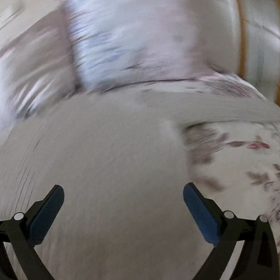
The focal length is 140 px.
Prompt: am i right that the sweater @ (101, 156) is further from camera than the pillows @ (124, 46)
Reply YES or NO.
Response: NO

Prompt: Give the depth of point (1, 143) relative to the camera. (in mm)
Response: 295 mm

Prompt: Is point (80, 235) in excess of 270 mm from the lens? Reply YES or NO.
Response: NO

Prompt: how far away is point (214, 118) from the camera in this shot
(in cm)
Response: 25.7 cm

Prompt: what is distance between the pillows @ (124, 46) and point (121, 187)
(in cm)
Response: 35.1 cm

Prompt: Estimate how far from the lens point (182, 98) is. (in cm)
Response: 32.7 cm

